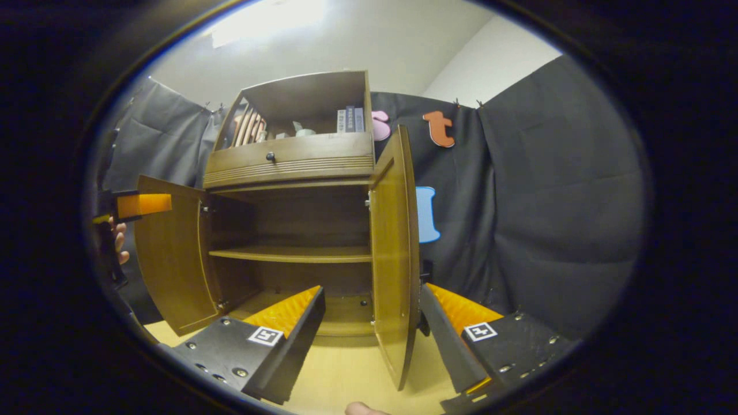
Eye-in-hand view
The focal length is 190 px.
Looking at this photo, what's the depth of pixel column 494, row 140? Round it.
Approximately 81 centimeters.

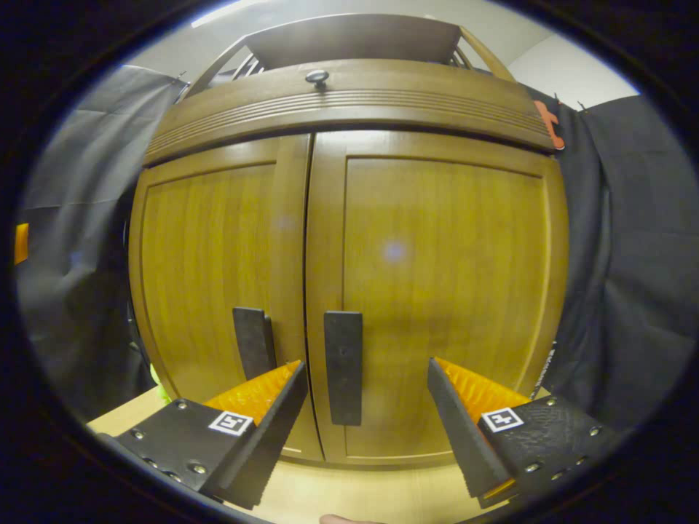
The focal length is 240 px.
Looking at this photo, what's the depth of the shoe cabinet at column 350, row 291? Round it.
Approximately 21 centimeters.

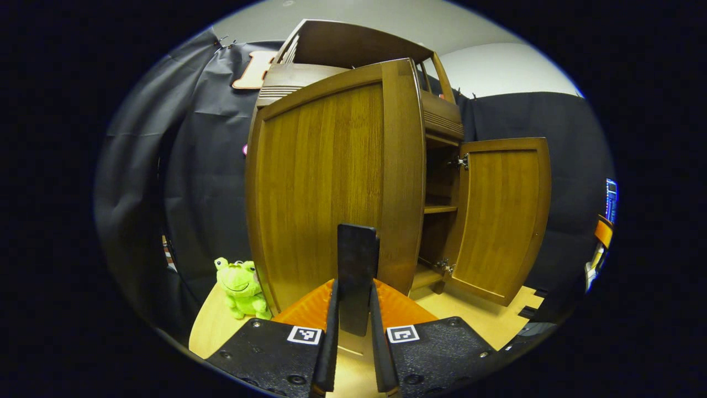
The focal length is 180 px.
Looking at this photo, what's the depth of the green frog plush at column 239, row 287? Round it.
Approximately 33 centimeters.

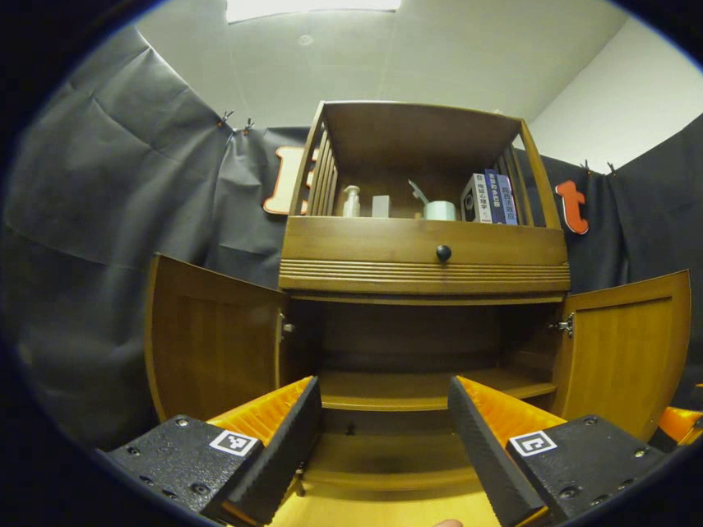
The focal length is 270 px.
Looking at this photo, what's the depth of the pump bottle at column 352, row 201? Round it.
Approximately 68 centimeters.

